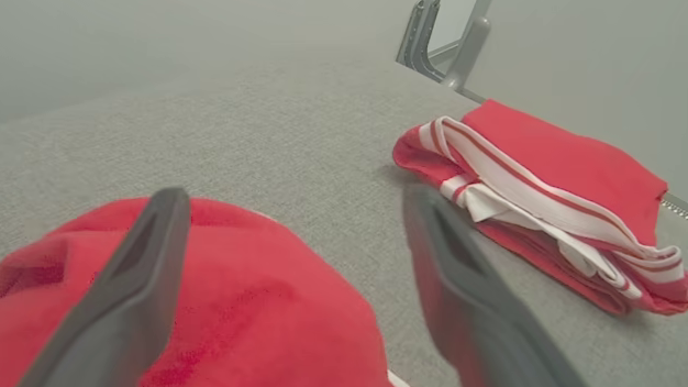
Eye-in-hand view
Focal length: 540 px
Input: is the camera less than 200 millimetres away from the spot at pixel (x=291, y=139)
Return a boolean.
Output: false
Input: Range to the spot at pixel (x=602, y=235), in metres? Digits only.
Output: 0.323
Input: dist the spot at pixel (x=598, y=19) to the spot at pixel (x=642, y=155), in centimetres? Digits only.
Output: 27.1
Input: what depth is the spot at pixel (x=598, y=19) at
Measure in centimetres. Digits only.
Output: 102.6
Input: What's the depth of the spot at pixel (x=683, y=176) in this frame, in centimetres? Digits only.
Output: 102.2
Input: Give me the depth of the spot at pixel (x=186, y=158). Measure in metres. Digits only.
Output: 0.334
